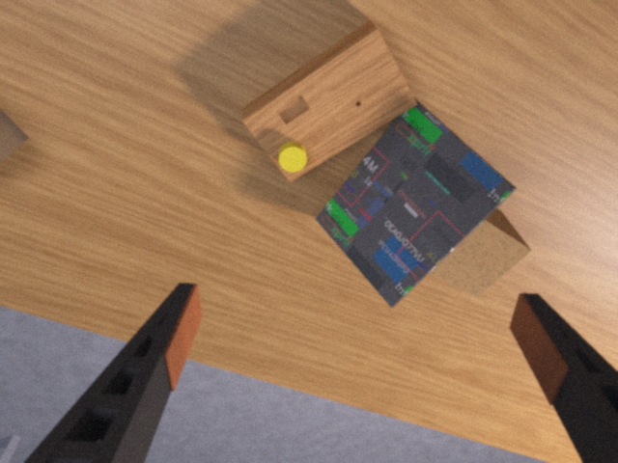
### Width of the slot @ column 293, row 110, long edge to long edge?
1.3 cm

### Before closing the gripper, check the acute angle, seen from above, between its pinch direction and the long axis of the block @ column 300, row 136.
33 degrees

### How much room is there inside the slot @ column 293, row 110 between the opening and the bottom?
0.5 cm

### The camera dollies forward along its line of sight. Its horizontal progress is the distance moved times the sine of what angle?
35 degrees

